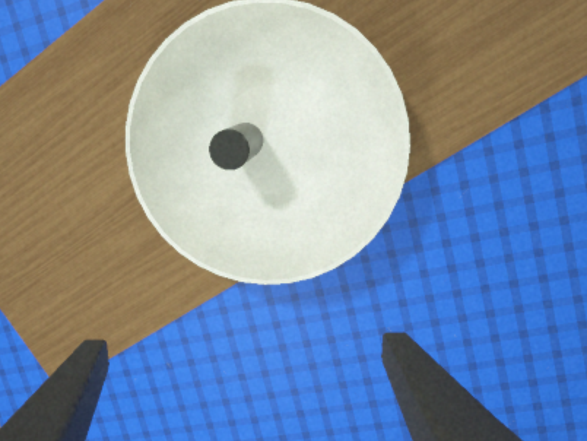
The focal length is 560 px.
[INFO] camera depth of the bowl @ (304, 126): 39.9 cm.
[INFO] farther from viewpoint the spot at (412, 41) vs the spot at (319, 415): The spot at (319, 415).
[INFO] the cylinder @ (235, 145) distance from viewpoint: 34.4 cm.
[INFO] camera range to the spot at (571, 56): 37.8 cm.
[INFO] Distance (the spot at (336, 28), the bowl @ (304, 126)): 7.9 cm.
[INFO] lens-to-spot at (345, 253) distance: 37.0 cm.
